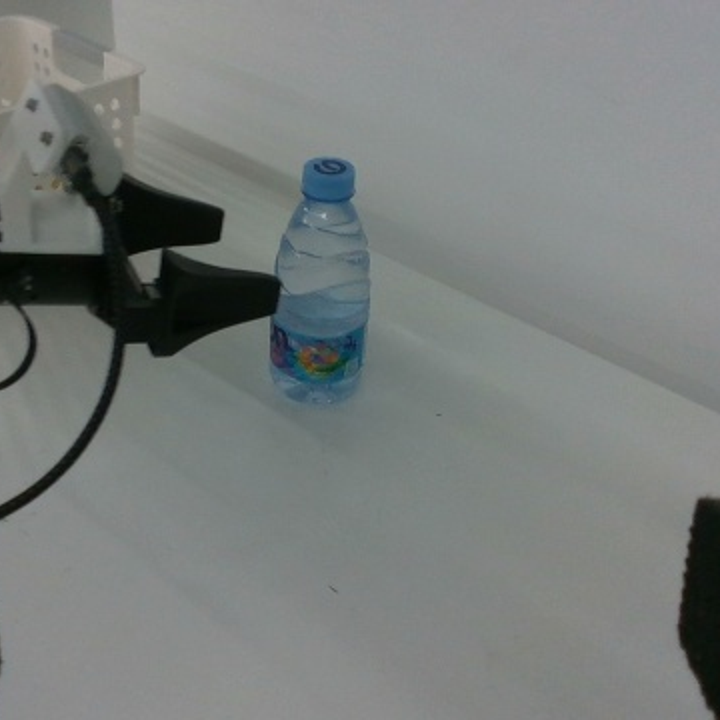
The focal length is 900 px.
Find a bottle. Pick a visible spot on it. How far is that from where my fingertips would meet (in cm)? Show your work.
Where the fingertips would meet: pixel (347, 608), depth ≈ 11.9 cm
Bottle: pixel (321, 263), depth ≈ 56.1 cm
Forward = object depth - fingertip depth = 56.1 - 11.9 = 44.2 cm
Right of the fingertips ≈ 1.1 cm
Down from the fingertips ≈ -9.5 cm
Straight-line distance = sqrt(forward^2 + right^2 + down^2) = sqrt(44.2^2 + 1.1^2 + (-9.5)^2) = 45.2 cm
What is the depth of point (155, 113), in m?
1.00
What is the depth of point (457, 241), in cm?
78.3
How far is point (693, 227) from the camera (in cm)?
63.8
